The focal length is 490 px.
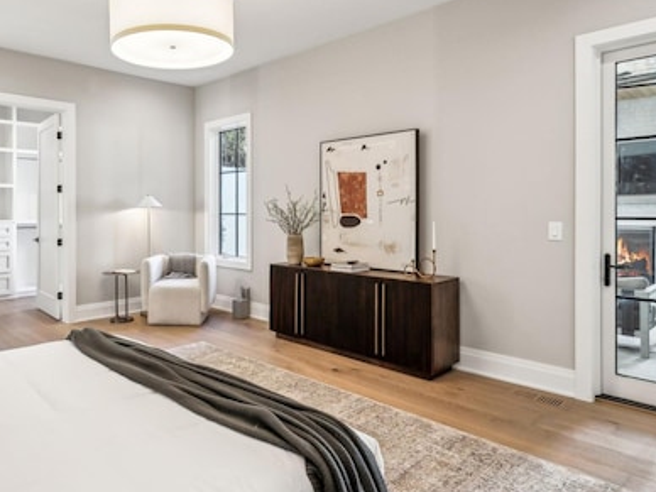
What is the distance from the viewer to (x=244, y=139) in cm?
573

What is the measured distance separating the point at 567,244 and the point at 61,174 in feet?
15.6

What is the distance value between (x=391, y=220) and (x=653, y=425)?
2110 mm

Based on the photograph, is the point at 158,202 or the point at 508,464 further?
the point at 158,202

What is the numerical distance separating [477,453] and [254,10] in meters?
3.43

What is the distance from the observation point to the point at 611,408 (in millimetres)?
3415

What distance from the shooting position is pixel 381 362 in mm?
3975

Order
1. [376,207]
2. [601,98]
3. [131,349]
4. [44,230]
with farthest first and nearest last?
1. [44,230]
2. [376,207]
3. [601,98]
4. [131,349]

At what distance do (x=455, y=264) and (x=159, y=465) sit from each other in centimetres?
319

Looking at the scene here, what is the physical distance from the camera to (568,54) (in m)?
3.52

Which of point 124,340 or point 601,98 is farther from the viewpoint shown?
point 601,98

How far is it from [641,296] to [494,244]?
899mm

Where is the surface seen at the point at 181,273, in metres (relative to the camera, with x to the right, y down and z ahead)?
(-1.72, 0.32, 5.56)

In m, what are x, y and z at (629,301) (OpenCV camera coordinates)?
(1.86, 0.35, 3.51)

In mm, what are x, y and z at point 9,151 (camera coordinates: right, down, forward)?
(-4415, -1312, 6174)

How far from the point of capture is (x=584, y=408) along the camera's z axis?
3388 mm

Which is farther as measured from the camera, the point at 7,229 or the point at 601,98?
the point at 7,229

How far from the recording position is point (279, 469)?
52.1 inches

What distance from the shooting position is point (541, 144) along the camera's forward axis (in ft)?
12.0

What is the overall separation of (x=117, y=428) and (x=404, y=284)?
2675mm

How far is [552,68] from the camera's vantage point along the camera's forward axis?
141 inches

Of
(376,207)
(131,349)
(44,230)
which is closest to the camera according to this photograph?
(131,349)

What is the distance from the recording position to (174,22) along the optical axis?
2231 millimetres
